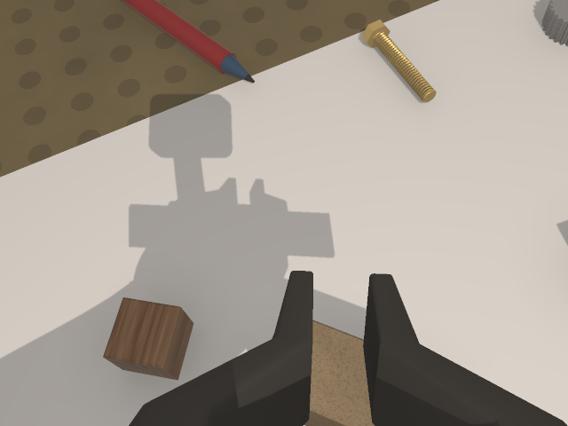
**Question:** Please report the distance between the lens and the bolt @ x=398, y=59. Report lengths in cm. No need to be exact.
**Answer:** 37 centimetres

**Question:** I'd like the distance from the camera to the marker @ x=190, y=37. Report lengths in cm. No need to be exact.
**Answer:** 39 centimetres

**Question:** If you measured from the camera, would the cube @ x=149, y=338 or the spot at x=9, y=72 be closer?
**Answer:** the cube @ x=149, y=338

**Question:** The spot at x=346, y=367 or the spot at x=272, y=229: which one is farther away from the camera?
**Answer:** the spot at x=272, y=229

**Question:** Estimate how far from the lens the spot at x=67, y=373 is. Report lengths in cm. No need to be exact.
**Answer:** 31 centimetres

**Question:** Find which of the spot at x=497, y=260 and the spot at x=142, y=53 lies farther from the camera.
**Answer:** the spot at x=142, y=53

